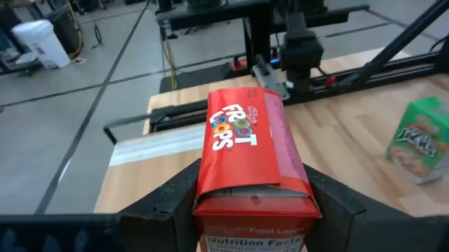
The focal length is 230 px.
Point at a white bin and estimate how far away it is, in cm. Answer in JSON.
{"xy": [36, 35], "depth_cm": 292.5}
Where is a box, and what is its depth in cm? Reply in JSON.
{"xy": [256, 211], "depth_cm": 7.0}
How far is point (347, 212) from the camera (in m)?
0.060
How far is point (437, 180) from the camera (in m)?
0.358
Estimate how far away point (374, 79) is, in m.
0.549
